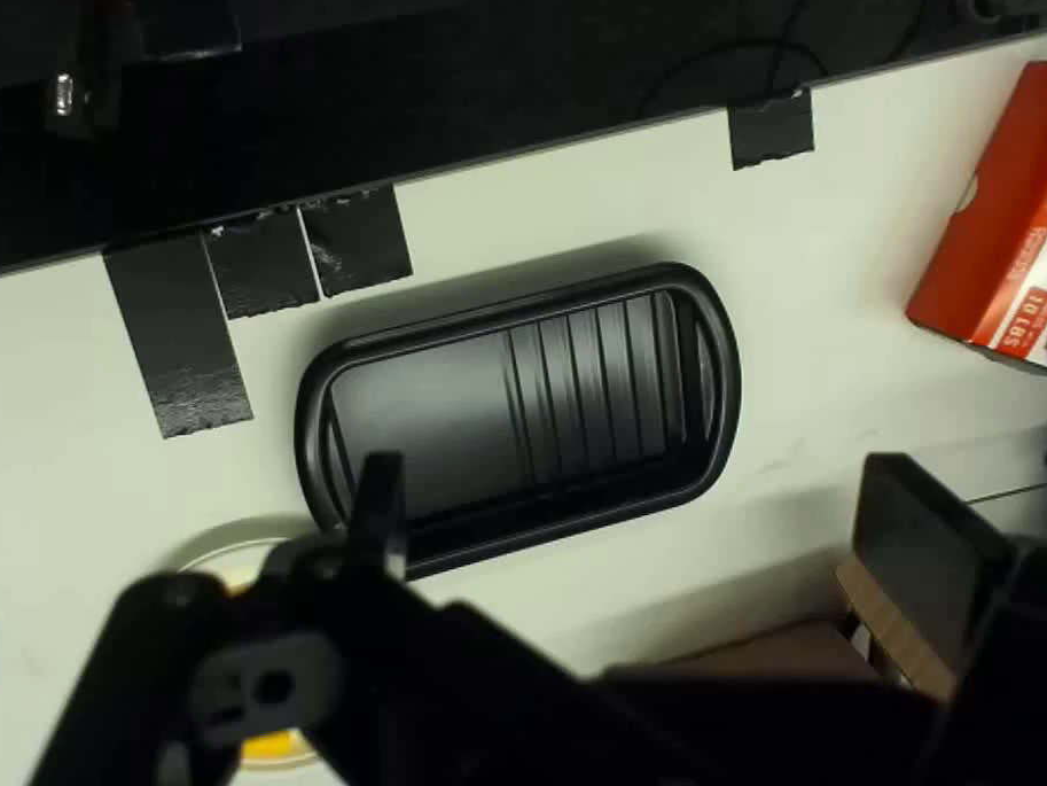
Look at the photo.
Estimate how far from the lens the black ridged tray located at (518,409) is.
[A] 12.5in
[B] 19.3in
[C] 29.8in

B

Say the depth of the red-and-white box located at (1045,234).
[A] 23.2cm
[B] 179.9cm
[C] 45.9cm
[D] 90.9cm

C

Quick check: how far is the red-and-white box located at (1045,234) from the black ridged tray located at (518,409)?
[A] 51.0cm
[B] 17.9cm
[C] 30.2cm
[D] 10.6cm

C

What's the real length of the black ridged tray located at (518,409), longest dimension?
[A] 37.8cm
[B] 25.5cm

B

